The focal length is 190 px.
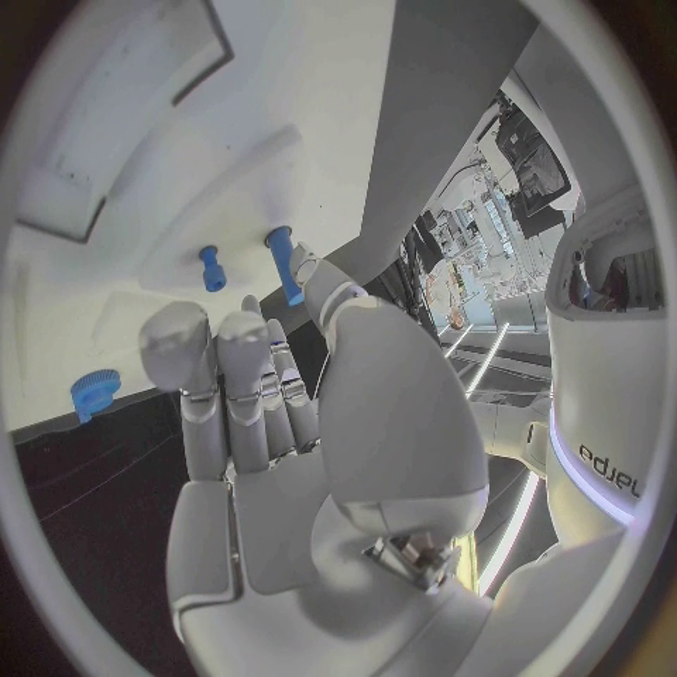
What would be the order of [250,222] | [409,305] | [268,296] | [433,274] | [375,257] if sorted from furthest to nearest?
1. [433,274]
2. [409,305]
3. [375,257]
4. [268,296]
5. [250,222]

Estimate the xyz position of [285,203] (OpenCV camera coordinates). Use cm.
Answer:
(-3.0, -7.0, 11.0)

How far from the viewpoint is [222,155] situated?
0.189 feet

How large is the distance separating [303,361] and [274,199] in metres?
0.598

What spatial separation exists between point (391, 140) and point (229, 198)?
4.37 inches

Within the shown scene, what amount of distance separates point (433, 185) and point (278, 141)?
23.1 centimetres

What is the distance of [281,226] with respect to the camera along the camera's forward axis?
0.127m

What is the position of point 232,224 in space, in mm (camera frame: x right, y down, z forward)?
(-58, -53, 95)

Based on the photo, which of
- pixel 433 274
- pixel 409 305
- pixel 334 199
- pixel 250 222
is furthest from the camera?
pixel 433 274

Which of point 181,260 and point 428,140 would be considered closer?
point 181,260

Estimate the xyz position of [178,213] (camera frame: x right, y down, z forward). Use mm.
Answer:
(-71, -47, 65)

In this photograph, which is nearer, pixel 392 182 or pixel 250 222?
pixel 250 222

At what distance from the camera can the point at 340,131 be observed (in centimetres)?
8.1

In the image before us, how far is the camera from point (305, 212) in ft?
0.427

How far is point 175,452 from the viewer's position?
0.570 m

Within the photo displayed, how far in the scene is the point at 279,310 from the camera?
0.334 metres

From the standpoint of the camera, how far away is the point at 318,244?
0.189 meters

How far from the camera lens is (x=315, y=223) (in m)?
0.151

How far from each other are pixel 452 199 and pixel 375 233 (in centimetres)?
257.9

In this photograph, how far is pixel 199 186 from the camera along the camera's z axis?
0.062 m

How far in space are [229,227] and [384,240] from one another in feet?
0.914

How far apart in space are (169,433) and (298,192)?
2.929 ft

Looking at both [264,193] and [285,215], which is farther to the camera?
[285,215]
